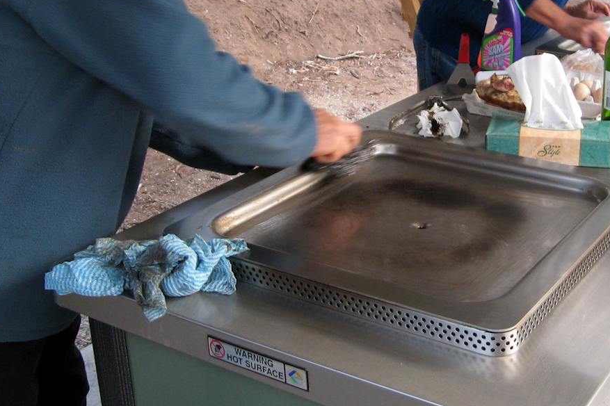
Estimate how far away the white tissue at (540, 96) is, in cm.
180.6
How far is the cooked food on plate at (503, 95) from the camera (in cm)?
197.3
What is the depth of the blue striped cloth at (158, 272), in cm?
122.8
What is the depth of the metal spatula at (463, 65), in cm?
238.3
